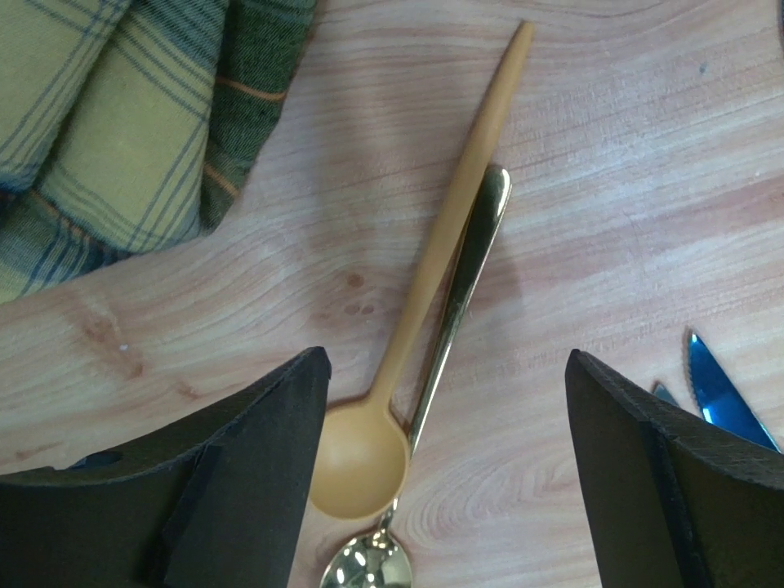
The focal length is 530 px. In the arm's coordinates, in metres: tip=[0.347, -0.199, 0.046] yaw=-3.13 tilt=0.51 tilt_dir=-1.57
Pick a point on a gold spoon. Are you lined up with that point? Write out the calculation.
Gold spoon: at (371, 560)
Going straight down, the gripper lands at: (446, 317)
Offset right in the picture ≈ -0.031 m
Offset up in the picture ≈ -0.115 m
Picture right, in the arm's axes = (cos(yaw), sin(yaw)) = (cos(-3.13), sin(-3.13)) = (-1.000, -0.012)
Picture up, in the arm's axes = (-sin(yaw), cos(yaw)) = (0.012, -1.000)
Move = offset right × picture right + offset up × picture up = -0.031 × (-1.000, -0.012) + (-0.115) × (0.012, -1.000) = (0.030, 0.115) m
Goal = tip + move = (0.347, -0.199) + (0.030, 0.115) = (0.377, -0.084) m
Distance to move = √(0.030² + 0.115²) = 0.119 m
Lined up (within 0.02 m)? 0.119 ≥ 0.02, so no
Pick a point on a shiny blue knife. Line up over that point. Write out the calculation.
Shiny blue knife: at (726, 411)
Going straight down, the gripper lands at: (446, 317)
Offset right in the picture ≈ 0.105 m
Offset up in the picture ≈ -0.037 m
Picture right, in the arm's axes = (cos(yaw), sin(yaw)) = (cos(-3.13), sin(-3.13)) = (-1.000, -0.012)
Picture up, in the arm's axes = (-sin(yaw), cos(yaw)) = (0.012, -1.000)
Move = offset right × picture right + offset up × picture up = 0.105 × (-1.000, -0.012) + (-0.037) × (0.012, -1.000) = (-0.105, 0.036) m
Goal = tip + move = (0.347, -0.199) + (-0.105, 0.036) = (0.242, -0.163) m
Distance to move = √((-0.105)² + 0.036²) = 0.111 m
Lined up to begin with (within 0.02 m)? 0.111 ≥ 0.02, so no
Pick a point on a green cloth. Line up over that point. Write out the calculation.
Green cloth: at (102, 100)
Going straight down, the gripper lands at: (446, 317)
Offset right in the picture ≈ -0.088 m
Offset up in the picture ≈ 0.070 m
Picture right, in the arm's axes = (cos(yaw), sin(yaw)) = (cos(-3.13), sin(-3.13)) = (-1.000, -0.012)
Picture up, in the arm's axes = (-sin(yaw), cos(yaw)) = (0.012, -1.000)
Move = offset right × picture right + offset up × picture up = -0.088 × (-1.000, -0.012) + 0.070 × (0.012, -1.000) = (0.089, -0.069) m
Goal = tip + move = (0.347, -0.199) + (0.089, -0.069) = (0.436, -0.268) m
Distance to move = √(0.089² + (-0.069)²) = 0.113 m
Lined up to begin with (within 0.02 m)? 0.113 ≥ 0.02, so no
